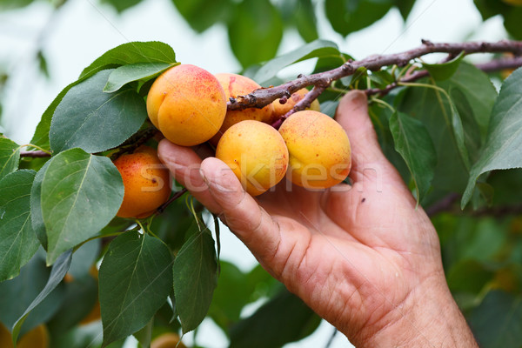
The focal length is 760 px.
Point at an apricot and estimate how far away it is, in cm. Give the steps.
Location: (186, 104)
Opposite edges: (168, 70), (205, 141)
Span in the image = sqrt((205 - 168)**2 + (141 - 70)**2) = 80 px
Physical span ~ 4.7 cm
Depth = focal length * physical span / span in the image = 760 * 4.7 / 80 = 44.6 cm
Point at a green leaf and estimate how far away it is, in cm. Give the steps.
Location: (78, 198)
Opposite edges: (50, 264), (96, 156)
Span in the image = sqrt((96 - 50)**2 + (264 - 156)**2) = 117 px
Physical span ~ 6.3 cm
Depth = focal length * physical span / span in the image = 760 * 6.3 / 117 = 40.9 cm
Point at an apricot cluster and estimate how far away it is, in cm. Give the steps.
Location: (249, 130)
Opposite edges: (150, 90), (348, 169)
Span in the image = sqrt((348 - 150)**2 + (169 - 90)**2) = 213 px
Physical span ~ 12.6 cm
Depth = focal length * physical span / span in the image = 760 * 12.6 / 213 = 45.0 cm
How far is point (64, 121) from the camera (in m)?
0.440
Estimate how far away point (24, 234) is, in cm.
43.6
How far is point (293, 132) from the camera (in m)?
0.468
